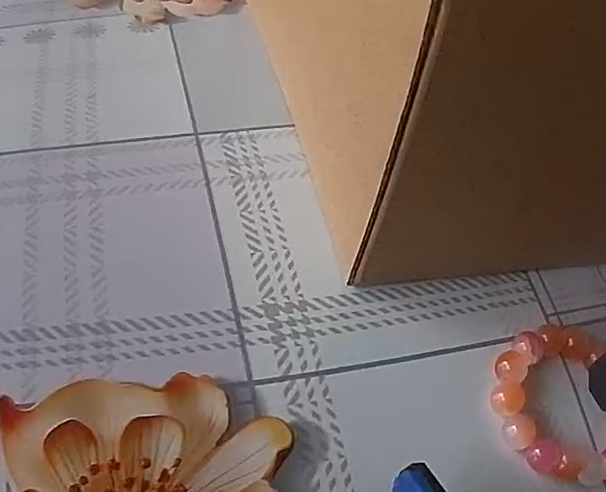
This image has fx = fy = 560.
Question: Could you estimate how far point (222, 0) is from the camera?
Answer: 26.9 centimetres

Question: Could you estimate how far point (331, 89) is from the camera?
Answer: 16.0 centimetres

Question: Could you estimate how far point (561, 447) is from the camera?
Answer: 14.4 centimetres

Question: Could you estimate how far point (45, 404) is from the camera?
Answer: 12.8 centimetres

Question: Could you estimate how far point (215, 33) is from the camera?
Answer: 24.7 centimetres

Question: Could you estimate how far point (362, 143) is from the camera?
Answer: 14.1 centimetres

